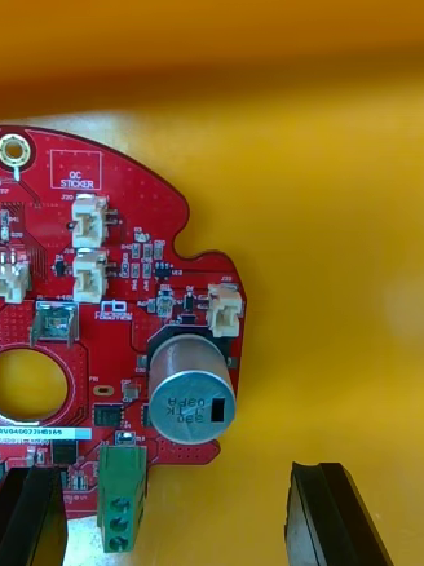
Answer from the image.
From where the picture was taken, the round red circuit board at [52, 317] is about 10 cm away.
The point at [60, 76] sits 10 cm from the camera.
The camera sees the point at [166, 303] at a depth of 11 cm.
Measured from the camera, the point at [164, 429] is 10 cm away.
